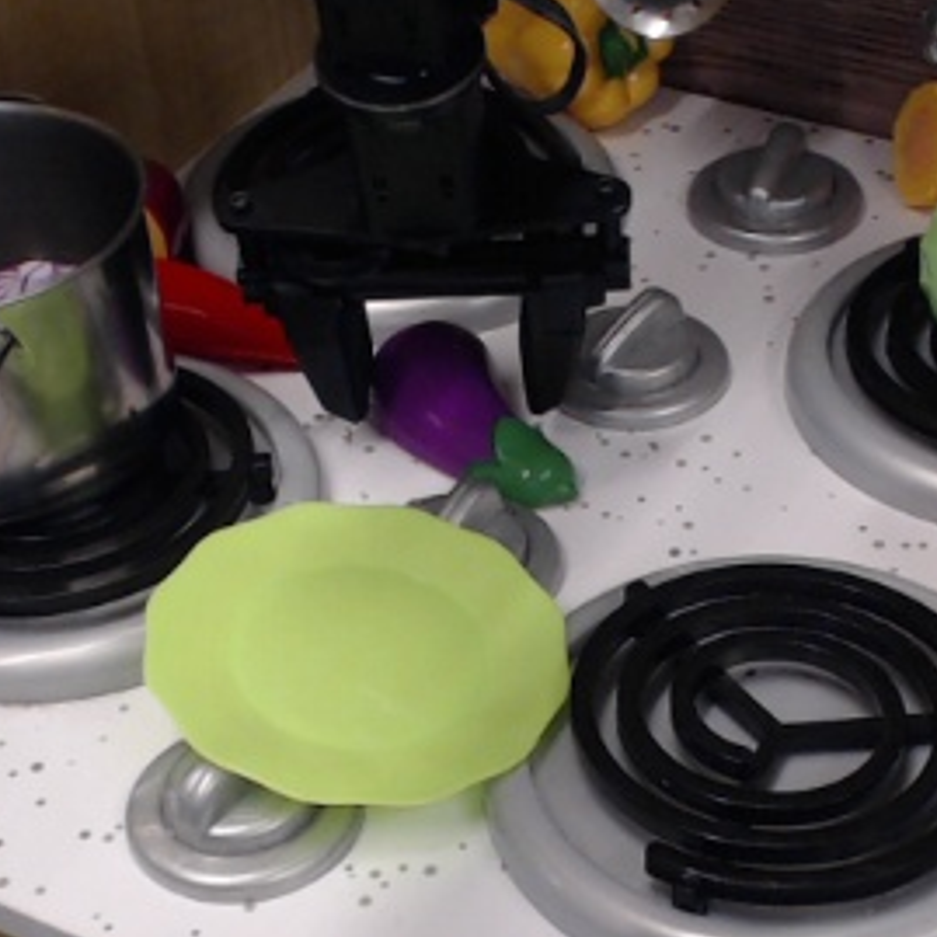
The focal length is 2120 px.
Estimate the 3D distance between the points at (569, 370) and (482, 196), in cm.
5.4
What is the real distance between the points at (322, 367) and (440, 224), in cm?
5.8
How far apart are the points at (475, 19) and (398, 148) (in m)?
0.037
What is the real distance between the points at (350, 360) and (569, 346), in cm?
6.0
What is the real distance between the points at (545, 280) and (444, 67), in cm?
7.0
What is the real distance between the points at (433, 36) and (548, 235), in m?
0.076
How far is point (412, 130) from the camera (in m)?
0.483
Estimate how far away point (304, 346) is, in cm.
54.9
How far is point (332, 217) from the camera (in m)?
0.526
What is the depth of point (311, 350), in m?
0.551
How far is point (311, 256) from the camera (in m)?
0.535
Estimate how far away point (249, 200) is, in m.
0.530
